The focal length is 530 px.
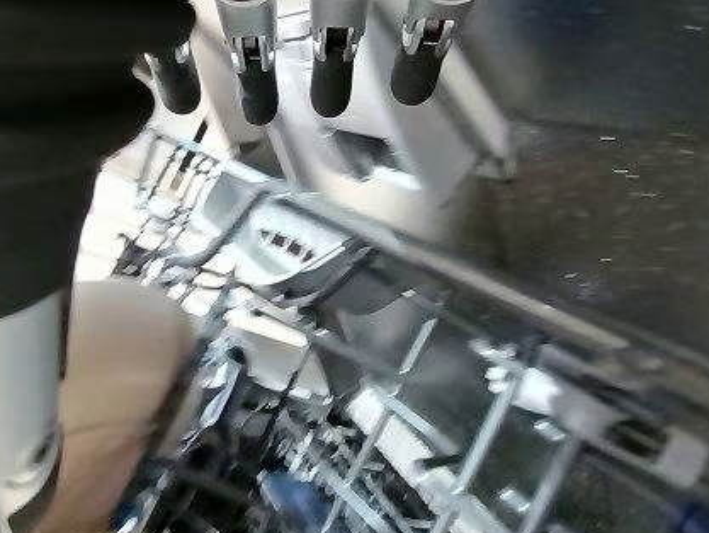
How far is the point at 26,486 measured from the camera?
0.073 m

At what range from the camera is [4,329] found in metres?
0.058

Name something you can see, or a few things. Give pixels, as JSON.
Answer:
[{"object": "wire tines", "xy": [473, 404]}]

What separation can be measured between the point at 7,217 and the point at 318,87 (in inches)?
5.33

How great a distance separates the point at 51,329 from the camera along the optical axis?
0.065 meters

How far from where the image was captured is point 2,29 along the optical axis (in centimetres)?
4.0

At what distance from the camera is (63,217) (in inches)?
2.20

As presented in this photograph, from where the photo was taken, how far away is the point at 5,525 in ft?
0.241

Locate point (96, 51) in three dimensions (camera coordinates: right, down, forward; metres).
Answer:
(-0.025, -0.021, 0.048)

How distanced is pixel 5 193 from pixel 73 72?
1.4cm

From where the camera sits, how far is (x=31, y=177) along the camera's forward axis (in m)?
0.048

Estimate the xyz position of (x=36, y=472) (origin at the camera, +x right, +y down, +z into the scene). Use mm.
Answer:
(-46, 30, 73)

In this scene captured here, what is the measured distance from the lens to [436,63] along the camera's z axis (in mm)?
154
